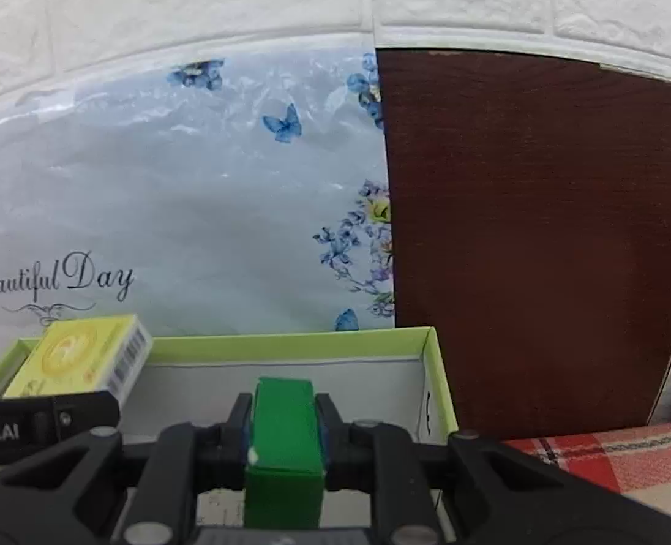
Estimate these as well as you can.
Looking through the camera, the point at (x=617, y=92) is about 20.0cm away.
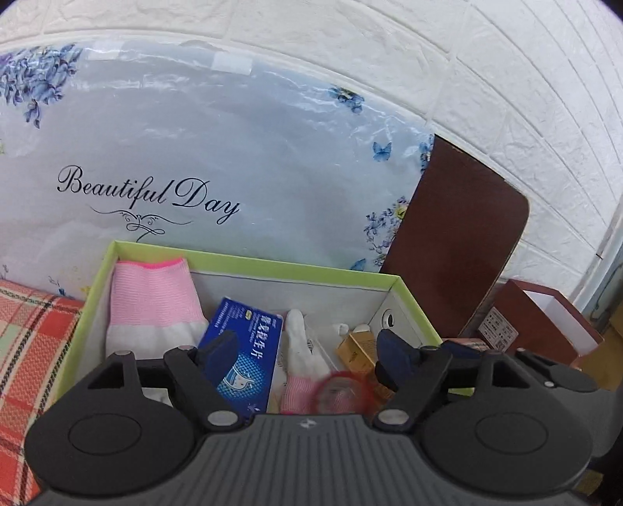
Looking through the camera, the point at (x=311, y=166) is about 22.5cm away.
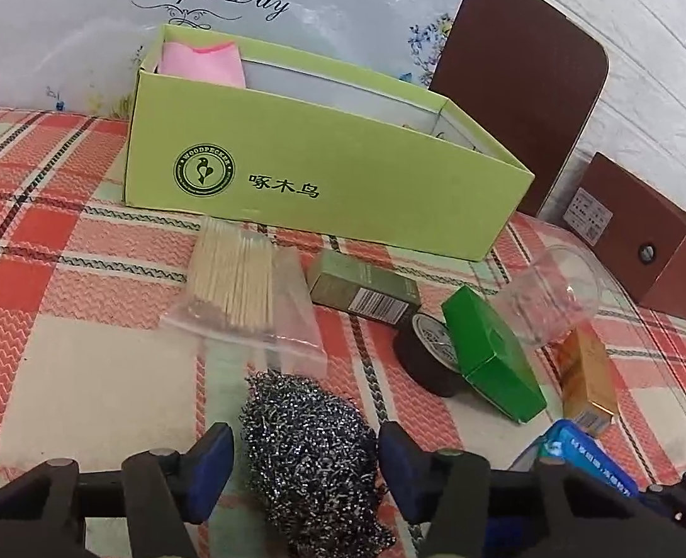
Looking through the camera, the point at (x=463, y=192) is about 32.1cm away.
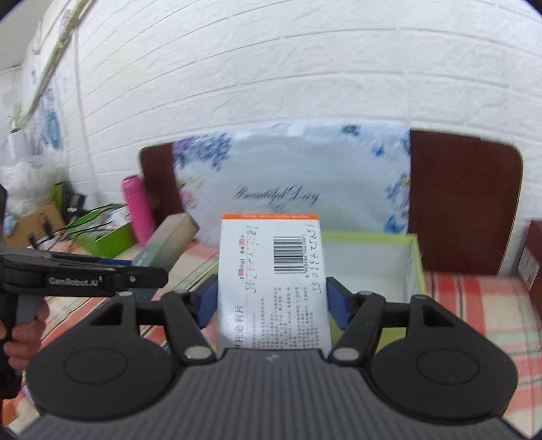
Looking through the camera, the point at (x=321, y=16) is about 30.6cm away.
